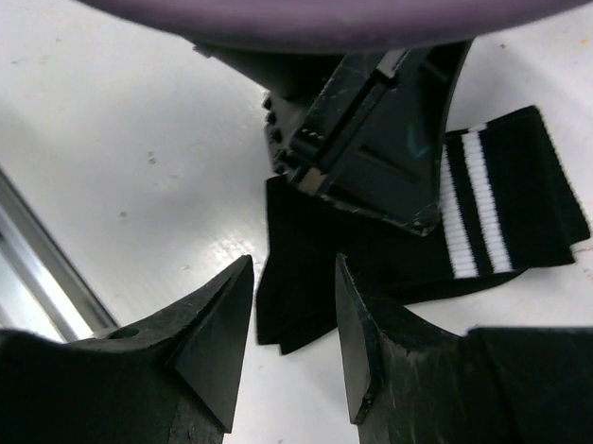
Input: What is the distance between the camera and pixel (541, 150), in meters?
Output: 0.179m
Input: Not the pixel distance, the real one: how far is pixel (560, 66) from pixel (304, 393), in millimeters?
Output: 235mm
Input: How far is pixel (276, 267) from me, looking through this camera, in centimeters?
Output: 21.6cm
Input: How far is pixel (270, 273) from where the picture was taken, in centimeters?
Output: 21.7cm
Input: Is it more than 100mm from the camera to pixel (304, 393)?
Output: yes
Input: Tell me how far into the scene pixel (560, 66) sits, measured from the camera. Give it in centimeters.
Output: 20.5cm
